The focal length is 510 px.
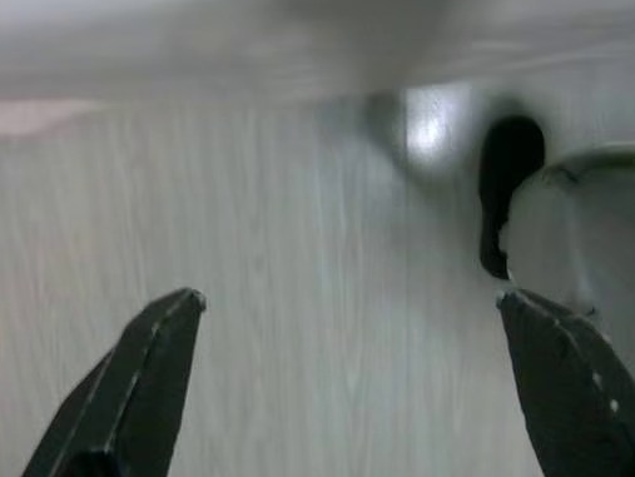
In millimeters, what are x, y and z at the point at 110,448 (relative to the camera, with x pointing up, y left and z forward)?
(-28, 27, 68)

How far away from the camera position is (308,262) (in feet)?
2.23

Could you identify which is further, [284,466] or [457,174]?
[284,466]

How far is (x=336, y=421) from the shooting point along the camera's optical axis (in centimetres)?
74.2

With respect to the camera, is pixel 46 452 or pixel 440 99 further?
pixel 440 99

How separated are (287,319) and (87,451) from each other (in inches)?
25.57

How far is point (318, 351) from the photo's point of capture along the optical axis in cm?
71.5

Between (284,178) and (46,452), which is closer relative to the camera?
(46,452)

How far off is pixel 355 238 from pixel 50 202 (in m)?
0.45

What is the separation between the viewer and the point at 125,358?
80mm

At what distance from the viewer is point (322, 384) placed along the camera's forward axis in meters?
0.73

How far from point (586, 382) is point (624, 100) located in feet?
1.89

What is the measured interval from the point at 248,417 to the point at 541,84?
1.970 ft

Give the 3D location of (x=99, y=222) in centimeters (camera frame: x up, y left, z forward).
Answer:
(2.3, 31.0, 73.0)

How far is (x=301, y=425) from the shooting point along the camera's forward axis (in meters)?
0.76

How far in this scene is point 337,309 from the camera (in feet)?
2.26

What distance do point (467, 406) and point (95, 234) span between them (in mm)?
569

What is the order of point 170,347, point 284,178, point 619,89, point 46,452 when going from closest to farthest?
point 46,452 < point 170,347 < point 619,89 < point 284,178

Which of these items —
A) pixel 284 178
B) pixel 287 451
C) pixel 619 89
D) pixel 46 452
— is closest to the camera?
pixel 46 452

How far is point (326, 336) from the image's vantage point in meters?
0.70

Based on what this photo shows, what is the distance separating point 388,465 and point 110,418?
2.462 ft

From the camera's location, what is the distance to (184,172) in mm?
676

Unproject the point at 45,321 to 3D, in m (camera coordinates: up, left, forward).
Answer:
(-0.131, 0.431, 0.816)
